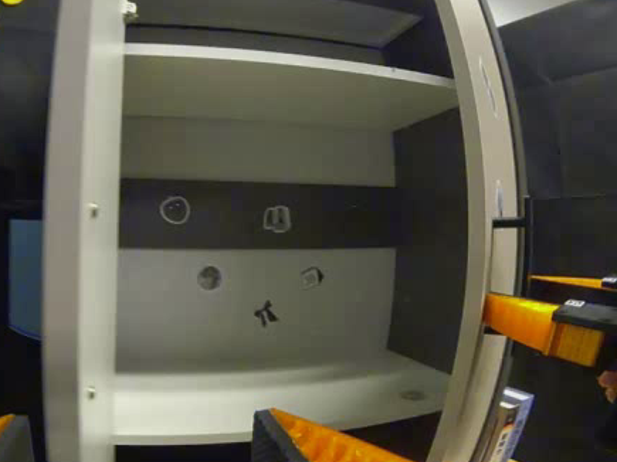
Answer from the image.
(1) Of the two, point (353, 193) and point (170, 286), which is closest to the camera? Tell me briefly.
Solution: I'd say point (170, 286).
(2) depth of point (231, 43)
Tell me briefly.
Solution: Point (231, 43) sits about 685 mm away.
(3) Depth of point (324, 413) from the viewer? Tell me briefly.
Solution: It's roughly 510 mm from the lens.
